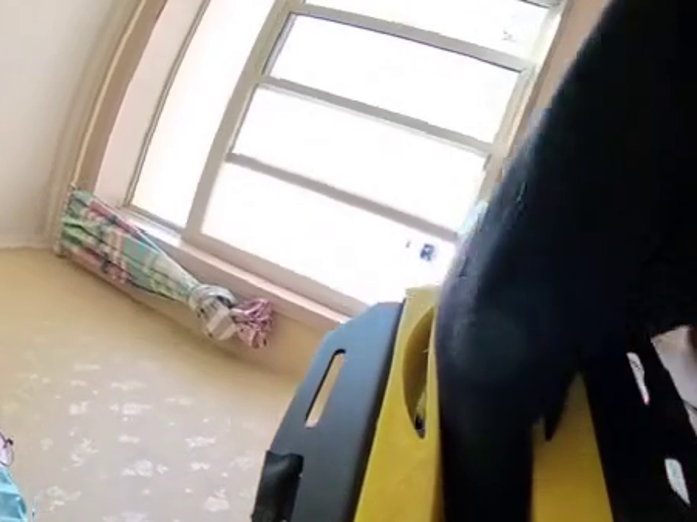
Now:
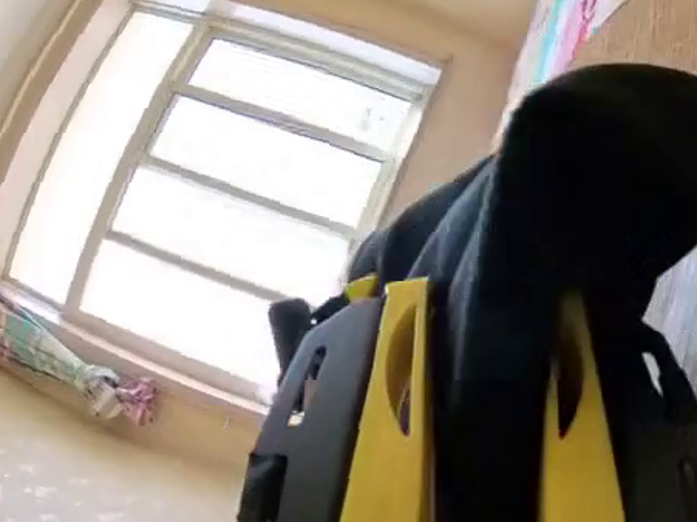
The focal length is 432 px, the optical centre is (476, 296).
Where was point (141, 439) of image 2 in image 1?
[255, 360]
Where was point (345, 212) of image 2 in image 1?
[480, 126]
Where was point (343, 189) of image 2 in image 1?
[478, 101]
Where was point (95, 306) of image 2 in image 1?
[215, 229]
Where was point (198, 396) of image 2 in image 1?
[314, 318]
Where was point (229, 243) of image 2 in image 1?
[353, 161]
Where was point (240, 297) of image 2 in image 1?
[368, 217]
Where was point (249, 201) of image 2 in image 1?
[374, 117]
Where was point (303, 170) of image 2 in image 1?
[431, 82]
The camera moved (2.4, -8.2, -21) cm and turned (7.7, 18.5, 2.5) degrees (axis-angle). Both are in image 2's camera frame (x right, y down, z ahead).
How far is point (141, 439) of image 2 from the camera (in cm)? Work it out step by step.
In image 1: (255, 360)
Lens distortion: too large to triangulate
Estimated depth ≈ 152.8 cm
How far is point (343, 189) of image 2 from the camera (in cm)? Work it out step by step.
In image 1: (478, 101)
Lens distortion: too large to triangulate
Estimated depth ≈ 201.8 cm
